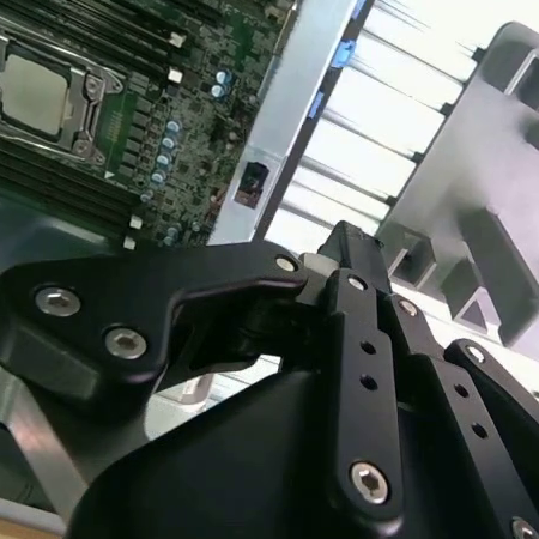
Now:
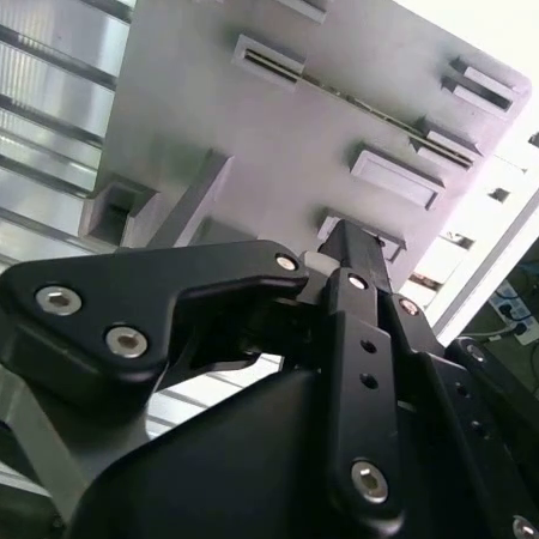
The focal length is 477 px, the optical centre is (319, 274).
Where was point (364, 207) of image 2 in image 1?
out of view
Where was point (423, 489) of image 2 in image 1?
on the gripper
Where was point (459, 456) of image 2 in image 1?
on the gripper
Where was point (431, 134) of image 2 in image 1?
out of view
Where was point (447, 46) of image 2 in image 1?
out of view
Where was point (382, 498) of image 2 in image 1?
on the gripper
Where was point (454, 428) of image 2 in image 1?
on the gripper
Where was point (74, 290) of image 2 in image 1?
on the gripper
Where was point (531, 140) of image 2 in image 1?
out of view
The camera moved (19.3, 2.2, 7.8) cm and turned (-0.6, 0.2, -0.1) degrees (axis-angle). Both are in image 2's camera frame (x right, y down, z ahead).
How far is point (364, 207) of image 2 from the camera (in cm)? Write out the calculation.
Match in image 1: out of view, so can't triangulate
Depth by eye ≈ 30.7 cm
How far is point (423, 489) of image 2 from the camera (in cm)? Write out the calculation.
Match in image 1: it moves with the camera, so can't triangulate
Depth by eye ≈ 7.7 cm
